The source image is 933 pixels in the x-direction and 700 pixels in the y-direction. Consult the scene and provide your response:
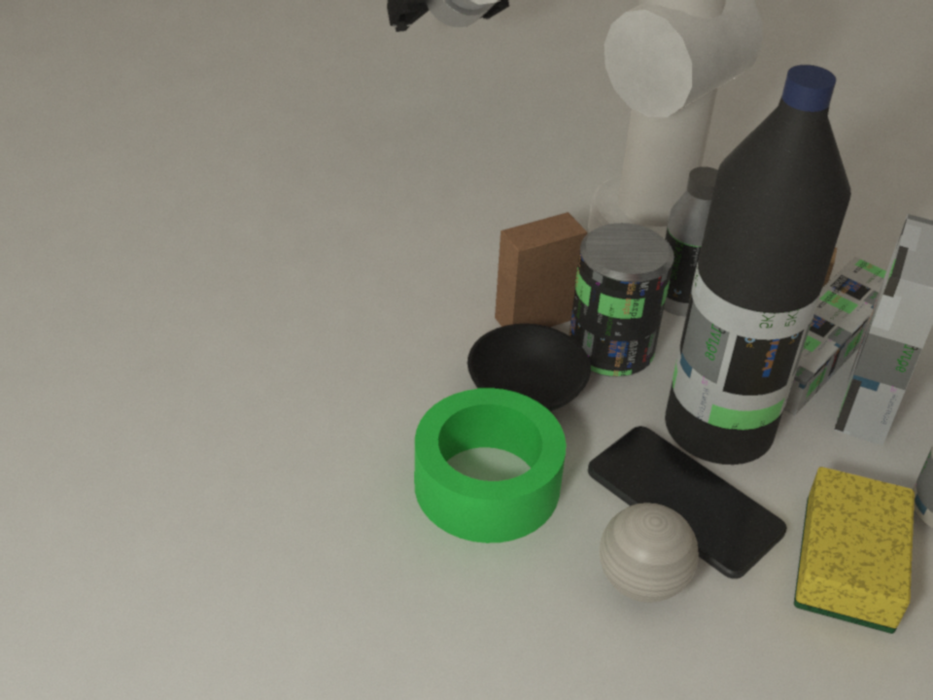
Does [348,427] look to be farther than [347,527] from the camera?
Yes

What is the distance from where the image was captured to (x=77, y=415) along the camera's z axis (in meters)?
0.908

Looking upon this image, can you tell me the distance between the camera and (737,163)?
754 mm

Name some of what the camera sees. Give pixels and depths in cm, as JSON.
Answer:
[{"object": "phone", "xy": [692, 494], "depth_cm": 85.9}, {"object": "can", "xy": [620, 297], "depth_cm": 89.8}]

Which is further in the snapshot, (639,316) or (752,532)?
(639,316)

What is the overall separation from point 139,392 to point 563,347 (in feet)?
1.137

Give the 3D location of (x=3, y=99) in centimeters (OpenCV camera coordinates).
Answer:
(-50.1, -27.1, 124.8)

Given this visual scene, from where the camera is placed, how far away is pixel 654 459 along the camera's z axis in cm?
88.4

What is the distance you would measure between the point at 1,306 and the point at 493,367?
43.0cm

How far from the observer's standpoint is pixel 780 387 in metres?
0.847

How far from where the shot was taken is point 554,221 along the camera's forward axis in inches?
37.68

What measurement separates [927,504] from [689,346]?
0.207 m

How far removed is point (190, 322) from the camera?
0.993 meters

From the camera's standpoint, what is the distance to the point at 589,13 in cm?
144.7

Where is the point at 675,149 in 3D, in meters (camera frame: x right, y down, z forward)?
(0.182, -0.175, 1.004)

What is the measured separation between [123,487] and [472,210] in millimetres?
446

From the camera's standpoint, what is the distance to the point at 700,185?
37.08 inches
